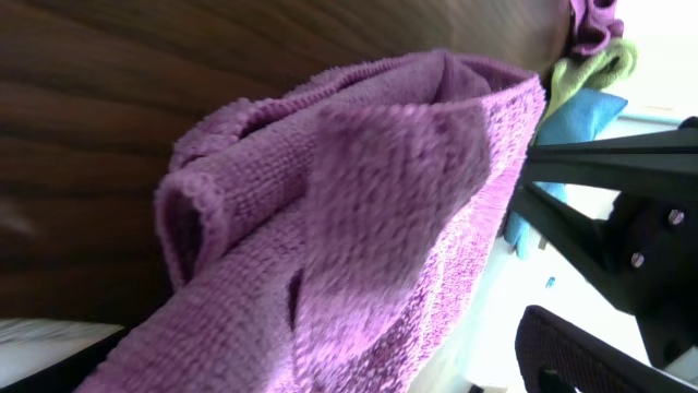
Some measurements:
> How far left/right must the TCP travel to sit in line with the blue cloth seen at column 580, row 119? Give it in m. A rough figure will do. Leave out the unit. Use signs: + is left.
-0.26
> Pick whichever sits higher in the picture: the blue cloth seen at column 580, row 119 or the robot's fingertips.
the blue cloth seen at column 580, row 119
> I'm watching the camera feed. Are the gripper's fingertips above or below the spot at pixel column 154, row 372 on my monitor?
above
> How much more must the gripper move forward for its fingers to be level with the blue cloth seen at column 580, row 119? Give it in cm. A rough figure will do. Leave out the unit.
32
